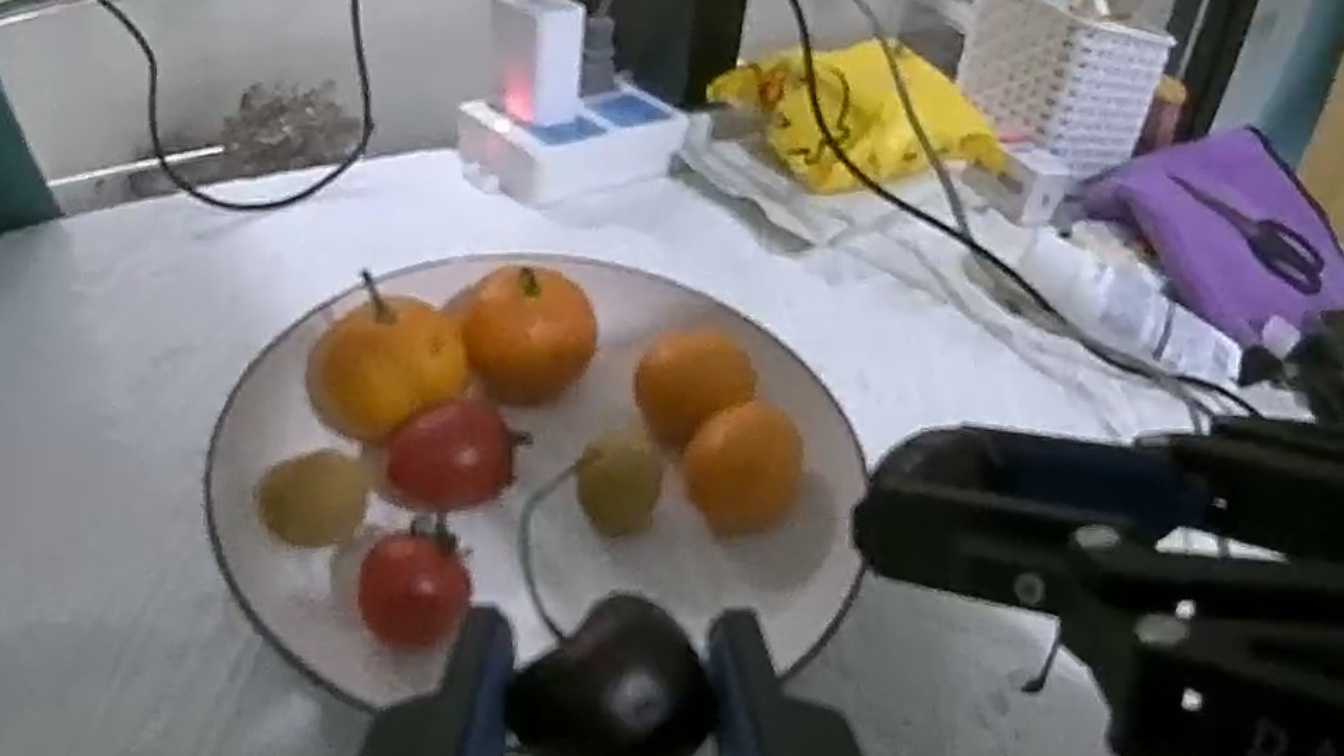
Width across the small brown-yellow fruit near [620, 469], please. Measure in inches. 0.9in or so.
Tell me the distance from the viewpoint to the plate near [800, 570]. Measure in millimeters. Looks like 219mm.
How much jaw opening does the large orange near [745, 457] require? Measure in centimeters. About 3.4cm.
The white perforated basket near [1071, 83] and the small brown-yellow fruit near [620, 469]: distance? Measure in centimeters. Approximately 36.0cm.
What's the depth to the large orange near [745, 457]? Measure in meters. Looks like 0.224m.
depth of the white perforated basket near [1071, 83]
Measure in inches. Around 15.4in.
